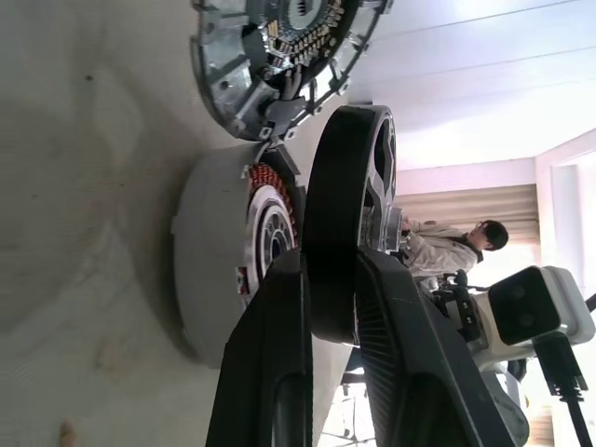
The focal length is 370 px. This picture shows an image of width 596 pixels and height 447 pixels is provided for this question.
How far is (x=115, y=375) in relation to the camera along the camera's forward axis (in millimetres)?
103

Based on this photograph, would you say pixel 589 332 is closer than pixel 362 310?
No

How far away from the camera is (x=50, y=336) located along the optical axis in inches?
3.36

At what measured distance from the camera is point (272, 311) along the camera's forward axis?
0.223 ft

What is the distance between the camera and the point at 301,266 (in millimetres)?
82

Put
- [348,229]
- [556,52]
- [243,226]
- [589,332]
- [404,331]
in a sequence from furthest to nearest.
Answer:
[556,52] → [589,332] → [243,226] → [348,229] → [404,331]

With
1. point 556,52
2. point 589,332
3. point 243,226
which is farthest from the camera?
point 556,52

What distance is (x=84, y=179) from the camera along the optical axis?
0.095 meters

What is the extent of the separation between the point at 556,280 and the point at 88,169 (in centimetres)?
24.6

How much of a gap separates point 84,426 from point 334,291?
0.235 ft

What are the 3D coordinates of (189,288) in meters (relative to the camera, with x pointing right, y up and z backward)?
(-0.036, -0.021, -0.125)

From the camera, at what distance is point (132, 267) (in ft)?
0.368

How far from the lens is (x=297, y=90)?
0.123 metres

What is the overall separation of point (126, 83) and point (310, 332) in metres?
0.090

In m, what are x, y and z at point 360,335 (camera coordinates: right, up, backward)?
(0.014, -0.024, -0.081)

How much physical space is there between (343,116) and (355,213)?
0.116 ft

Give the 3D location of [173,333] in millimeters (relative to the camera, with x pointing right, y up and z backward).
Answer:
(-43, -38, -129)

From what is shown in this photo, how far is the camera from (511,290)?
23.2cm

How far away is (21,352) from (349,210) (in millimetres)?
79

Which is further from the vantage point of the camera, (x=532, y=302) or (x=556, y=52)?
(x=556, y=52)

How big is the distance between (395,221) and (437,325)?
8.0 cm

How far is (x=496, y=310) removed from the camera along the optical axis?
9.26 inches

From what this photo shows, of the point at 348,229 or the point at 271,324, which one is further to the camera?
the point at 348,229
